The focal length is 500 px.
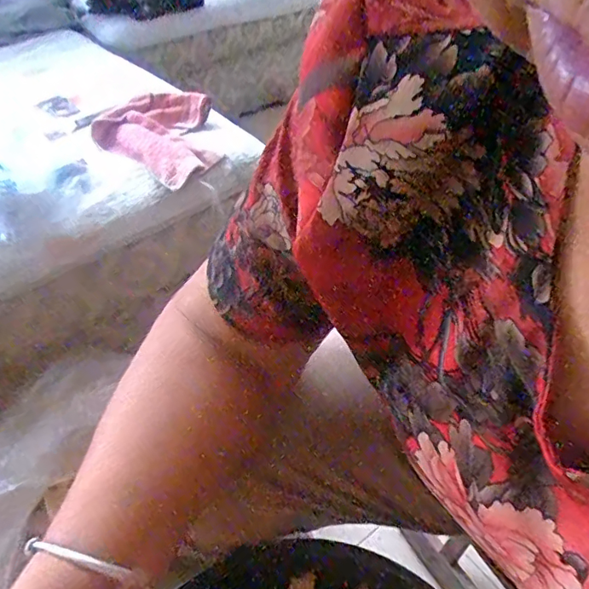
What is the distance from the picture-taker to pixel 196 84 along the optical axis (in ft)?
5.516

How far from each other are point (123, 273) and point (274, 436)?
0.463 metres

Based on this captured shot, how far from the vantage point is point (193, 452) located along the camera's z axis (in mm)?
345

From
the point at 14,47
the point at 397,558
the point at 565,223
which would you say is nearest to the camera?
the point at 565,223

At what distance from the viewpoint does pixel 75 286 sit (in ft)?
2.309

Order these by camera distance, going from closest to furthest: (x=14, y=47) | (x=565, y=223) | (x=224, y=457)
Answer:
(x=565, y=223) → (x=224, y=457) → (x=14, y=47)

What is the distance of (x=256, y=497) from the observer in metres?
0.372

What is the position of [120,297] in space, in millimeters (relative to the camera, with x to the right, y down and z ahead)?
(-269, 4, 771)

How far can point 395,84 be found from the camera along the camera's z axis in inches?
7.45

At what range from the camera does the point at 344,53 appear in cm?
20.2

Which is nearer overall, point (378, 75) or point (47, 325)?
point (378, 75)

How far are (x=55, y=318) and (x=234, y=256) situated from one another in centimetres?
53.1

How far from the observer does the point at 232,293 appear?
301mm

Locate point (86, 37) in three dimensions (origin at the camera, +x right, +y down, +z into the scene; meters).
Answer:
(-0.630, -0.777, 1.485)

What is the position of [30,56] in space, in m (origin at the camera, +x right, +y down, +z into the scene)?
(-0.686, -0.618, 1.274)

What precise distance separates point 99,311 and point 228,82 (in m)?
1.220

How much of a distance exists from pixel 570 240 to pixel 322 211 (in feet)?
0.315

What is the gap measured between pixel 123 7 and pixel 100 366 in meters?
1.098

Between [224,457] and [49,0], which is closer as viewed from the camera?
[224,457]

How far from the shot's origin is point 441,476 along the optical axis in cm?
26.1

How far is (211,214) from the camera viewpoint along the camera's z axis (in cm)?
78.0

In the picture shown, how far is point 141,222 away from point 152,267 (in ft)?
0.267

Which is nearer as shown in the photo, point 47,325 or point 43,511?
point 43,511
